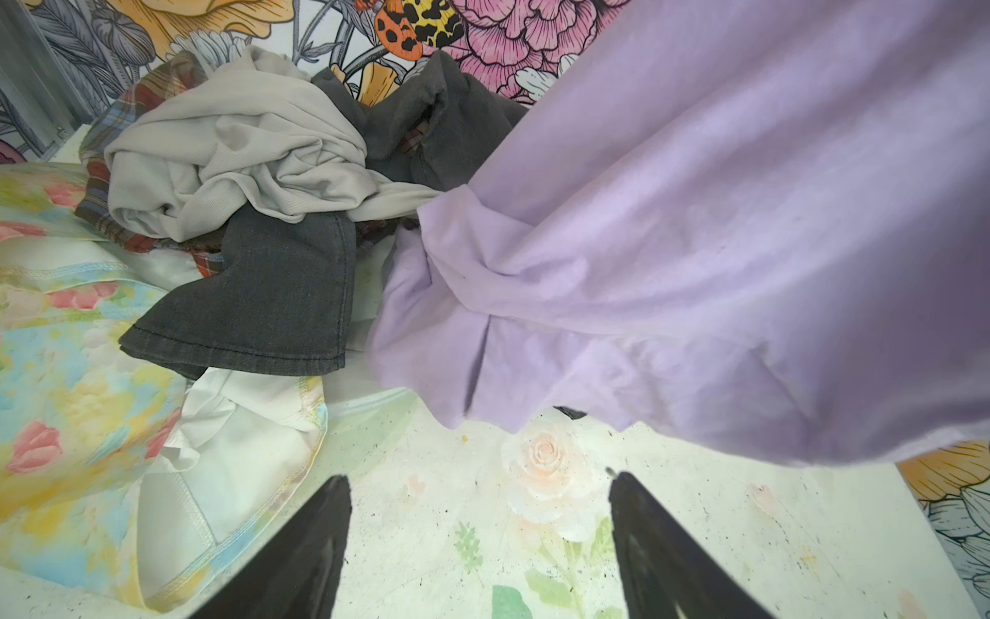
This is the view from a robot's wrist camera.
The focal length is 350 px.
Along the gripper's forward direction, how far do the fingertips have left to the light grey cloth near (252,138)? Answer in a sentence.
The along-axis distance from the fingertips to the light grey cloth near (252,138) works out to 227 millimeters.
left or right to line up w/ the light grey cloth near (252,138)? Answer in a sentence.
To grasp the light grey cloth near (252,138), the jaws have to slide left.
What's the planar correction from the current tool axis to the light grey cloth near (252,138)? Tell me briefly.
Move 172 millimeters to the left and 72 millimeters up.
